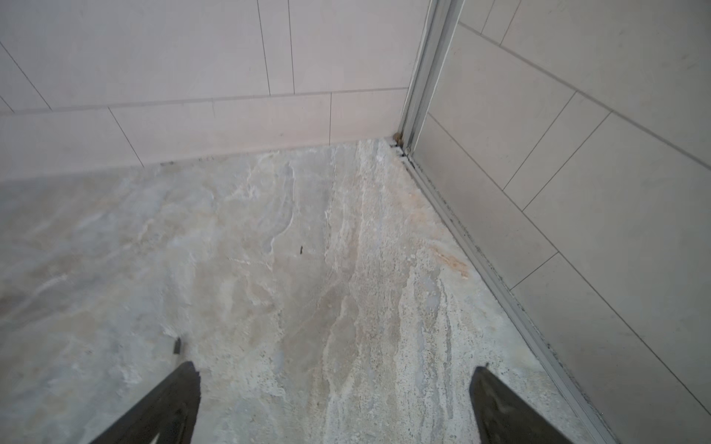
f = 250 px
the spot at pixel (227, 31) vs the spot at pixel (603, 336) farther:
the spot at pixel (227, 31)
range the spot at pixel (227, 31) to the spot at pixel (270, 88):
3.0 inches
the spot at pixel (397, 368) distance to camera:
9.1 inches
